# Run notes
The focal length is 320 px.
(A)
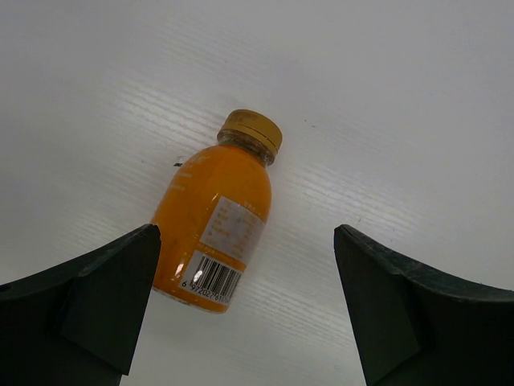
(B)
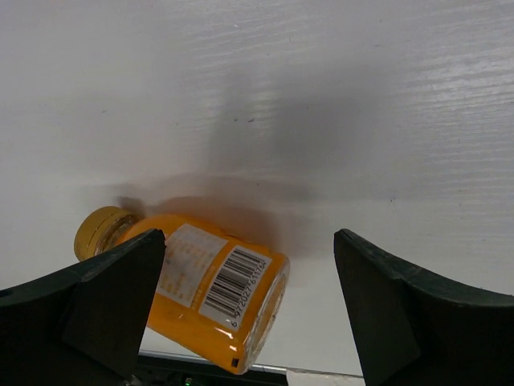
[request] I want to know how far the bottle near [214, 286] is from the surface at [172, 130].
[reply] 8.1 cm.
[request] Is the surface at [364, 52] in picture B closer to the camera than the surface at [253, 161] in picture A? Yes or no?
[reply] Yes.
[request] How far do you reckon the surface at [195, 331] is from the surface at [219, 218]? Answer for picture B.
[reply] 7.3 cm.
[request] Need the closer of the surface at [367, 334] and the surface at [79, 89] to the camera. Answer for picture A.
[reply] The surface at [367, 334].
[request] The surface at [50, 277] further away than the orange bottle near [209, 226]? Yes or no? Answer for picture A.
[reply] No.
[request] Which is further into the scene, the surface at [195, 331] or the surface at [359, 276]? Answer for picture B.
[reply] The surface at [195, 331].
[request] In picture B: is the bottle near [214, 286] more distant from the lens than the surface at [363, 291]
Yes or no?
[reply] Yes.
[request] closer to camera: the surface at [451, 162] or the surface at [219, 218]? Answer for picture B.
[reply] The surface at [451, 162].
